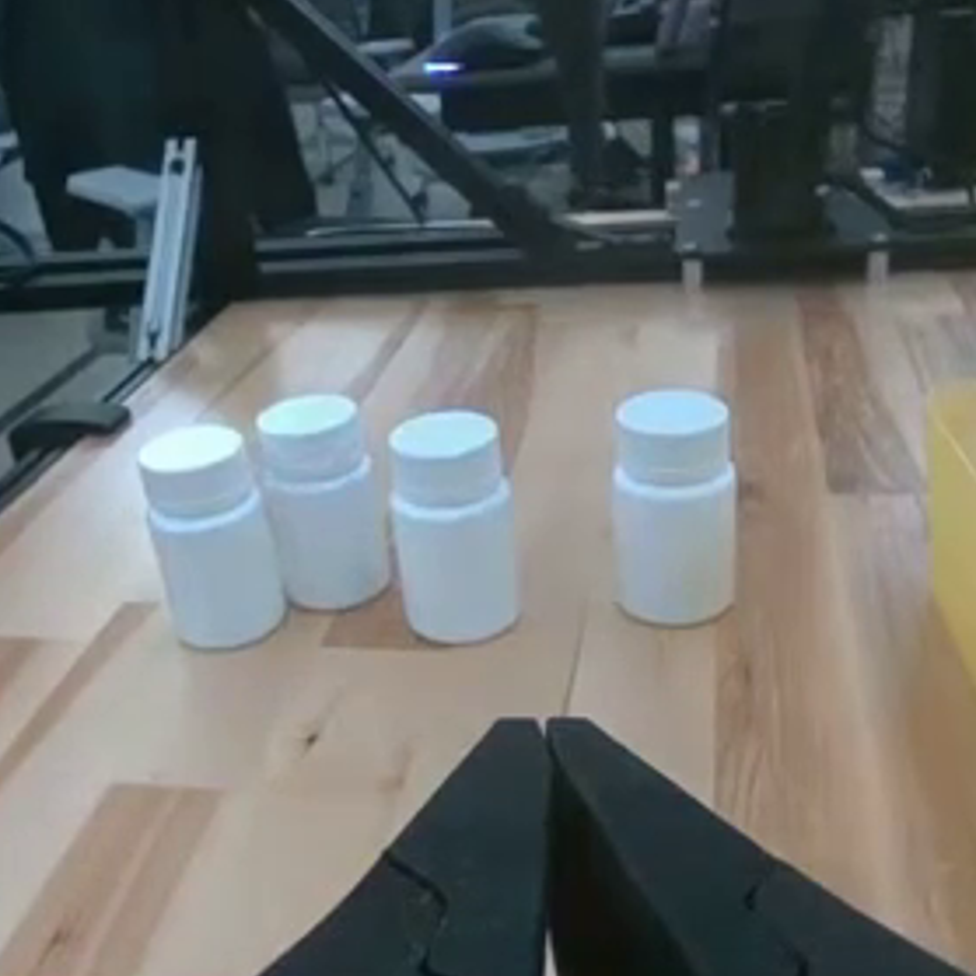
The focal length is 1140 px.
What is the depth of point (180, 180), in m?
0.701
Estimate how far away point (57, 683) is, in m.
0.392
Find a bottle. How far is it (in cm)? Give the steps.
Location: (676, 484)
Opposite edges: (675, 393), (675, 624)
Span in the image = 624 - 393 = 231 px
True span: about 7.7 cm
Depth = focal length * true span / span in the image = 1140 * 7.7 / 231 = 38.0 cm
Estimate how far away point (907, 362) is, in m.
0.558
